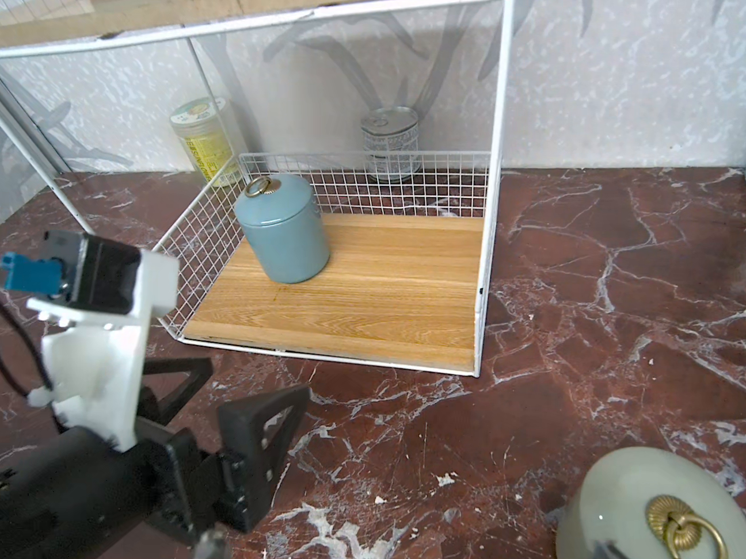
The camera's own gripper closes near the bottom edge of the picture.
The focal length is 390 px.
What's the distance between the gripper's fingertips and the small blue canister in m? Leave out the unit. 0.323
